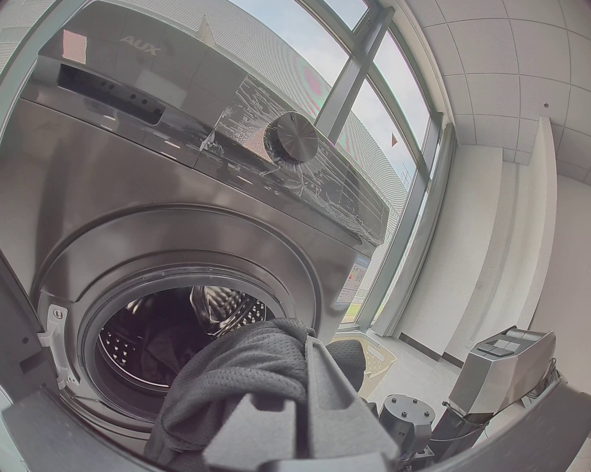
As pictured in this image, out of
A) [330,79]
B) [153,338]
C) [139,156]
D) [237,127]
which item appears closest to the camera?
[139,156]

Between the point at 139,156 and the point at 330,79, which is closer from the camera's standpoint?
the point at 139,156

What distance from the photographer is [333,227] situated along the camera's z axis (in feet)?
0.914

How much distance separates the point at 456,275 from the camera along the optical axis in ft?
5.600

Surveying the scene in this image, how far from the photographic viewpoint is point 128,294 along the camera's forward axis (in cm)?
14.4

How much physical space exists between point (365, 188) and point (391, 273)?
76.08 inches

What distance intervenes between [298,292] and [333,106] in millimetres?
1038

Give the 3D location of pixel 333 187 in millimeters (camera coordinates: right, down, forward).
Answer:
(53, -68, 254)

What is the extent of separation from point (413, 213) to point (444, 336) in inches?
58.44

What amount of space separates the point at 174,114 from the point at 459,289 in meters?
2.582

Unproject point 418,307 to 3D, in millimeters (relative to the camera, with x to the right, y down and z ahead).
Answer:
(1478, 853, 1902)

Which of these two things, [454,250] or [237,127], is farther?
[454,250]

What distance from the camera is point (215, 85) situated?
13.6 centimetres

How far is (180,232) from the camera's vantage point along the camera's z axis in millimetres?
171

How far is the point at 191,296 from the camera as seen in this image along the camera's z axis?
1.461 feet

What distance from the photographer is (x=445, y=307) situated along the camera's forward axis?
169.4 cm

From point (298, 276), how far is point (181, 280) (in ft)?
0.540

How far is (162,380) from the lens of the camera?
0.853 ft

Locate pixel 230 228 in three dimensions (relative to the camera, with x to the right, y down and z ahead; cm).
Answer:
(-7.2, -0.8, 20.1)

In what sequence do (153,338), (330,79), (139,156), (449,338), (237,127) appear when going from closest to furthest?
(139,156)
(237,127)
(153,338)
(330,79)
(449,338)

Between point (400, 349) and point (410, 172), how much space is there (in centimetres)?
194.3

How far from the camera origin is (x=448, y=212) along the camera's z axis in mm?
1934

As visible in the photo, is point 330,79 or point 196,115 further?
point 330,79
